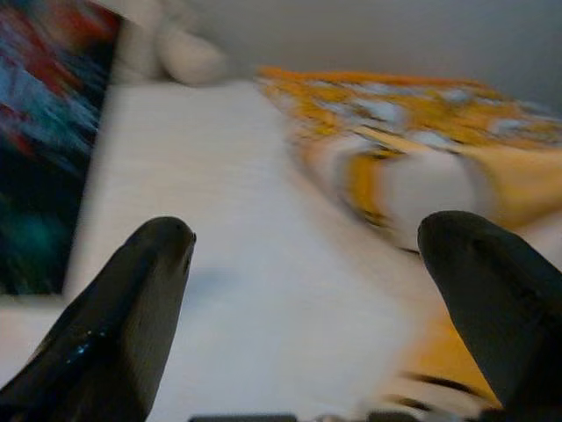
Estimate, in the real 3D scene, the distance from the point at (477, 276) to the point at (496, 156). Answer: 25.0 cm.
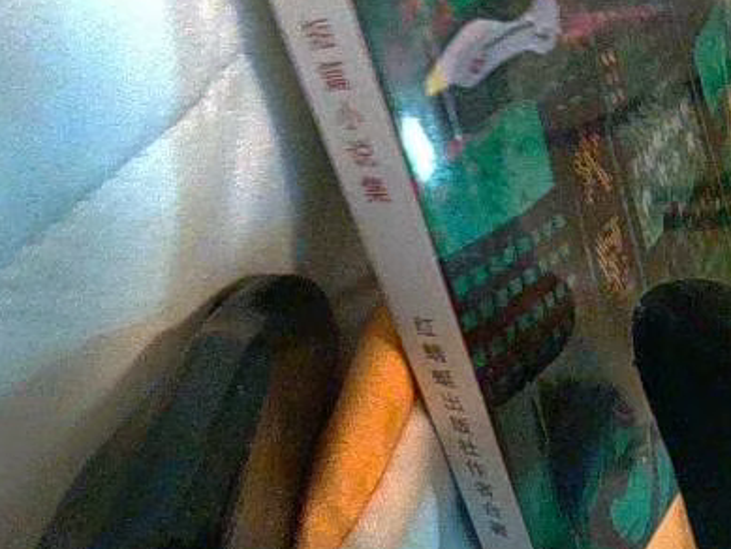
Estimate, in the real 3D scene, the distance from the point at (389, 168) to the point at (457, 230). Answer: 1.0 cm.
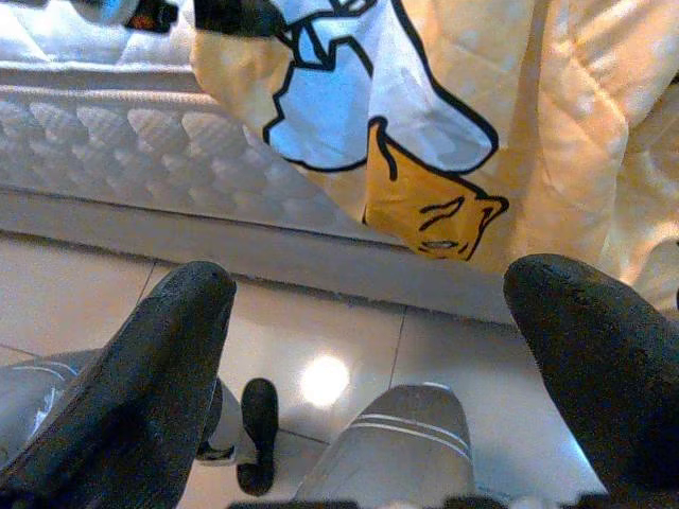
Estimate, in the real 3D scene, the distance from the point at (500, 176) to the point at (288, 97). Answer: 16.8 cm.
